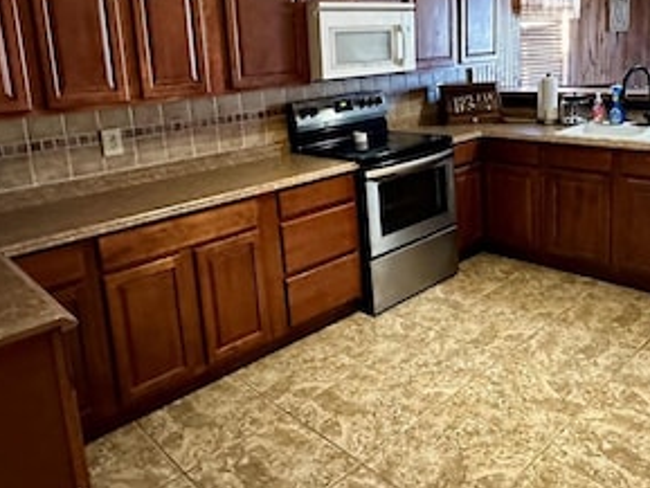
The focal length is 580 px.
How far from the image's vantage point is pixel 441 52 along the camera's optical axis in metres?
3.63

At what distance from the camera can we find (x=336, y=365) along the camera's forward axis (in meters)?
2.80

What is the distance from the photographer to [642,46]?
21.2ft

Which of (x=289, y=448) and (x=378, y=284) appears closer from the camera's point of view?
(x=289, y=448)

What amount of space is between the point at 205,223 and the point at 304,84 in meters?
1.04

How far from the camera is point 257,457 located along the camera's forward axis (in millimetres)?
2290

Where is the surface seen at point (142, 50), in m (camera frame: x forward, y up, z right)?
(2.47, 0.84, -0.77)

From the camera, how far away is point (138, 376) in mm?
2494

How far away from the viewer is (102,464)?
2.35 m

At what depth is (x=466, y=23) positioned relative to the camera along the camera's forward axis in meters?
3.74

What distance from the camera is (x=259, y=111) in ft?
10.3

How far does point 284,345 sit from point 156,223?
3.18 ft

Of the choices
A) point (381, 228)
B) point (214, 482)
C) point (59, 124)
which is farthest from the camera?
point (381, 228)

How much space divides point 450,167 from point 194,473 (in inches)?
80.9

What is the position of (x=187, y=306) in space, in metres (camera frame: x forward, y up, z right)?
(2.56, -0.23, -0.55)

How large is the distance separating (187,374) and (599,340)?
189 cm

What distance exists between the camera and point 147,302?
2.43 m

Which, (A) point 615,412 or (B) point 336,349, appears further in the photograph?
(B) point 336,349

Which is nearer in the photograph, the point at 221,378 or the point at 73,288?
the point at 73,288

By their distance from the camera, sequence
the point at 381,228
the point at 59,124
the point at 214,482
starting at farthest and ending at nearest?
1. the point at 381,228
2. the point at 59,124
3. the point at 214,482

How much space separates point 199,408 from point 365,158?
136 centimetres

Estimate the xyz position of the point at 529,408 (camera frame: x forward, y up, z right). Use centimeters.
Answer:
(237, -62, 82)

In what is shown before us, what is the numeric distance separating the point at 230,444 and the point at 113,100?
144cm
